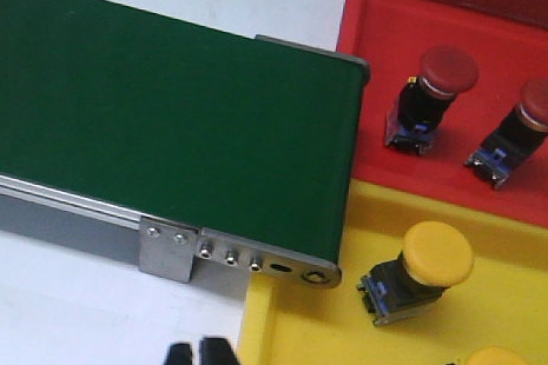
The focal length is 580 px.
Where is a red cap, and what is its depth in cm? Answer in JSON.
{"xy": [449, 67], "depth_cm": 37.2}
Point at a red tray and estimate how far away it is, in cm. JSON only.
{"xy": [512, 18], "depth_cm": 51.3}
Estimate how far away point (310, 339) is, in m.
0.36
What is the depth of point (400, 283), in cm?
33.2
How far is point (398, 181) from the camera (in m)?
0.39
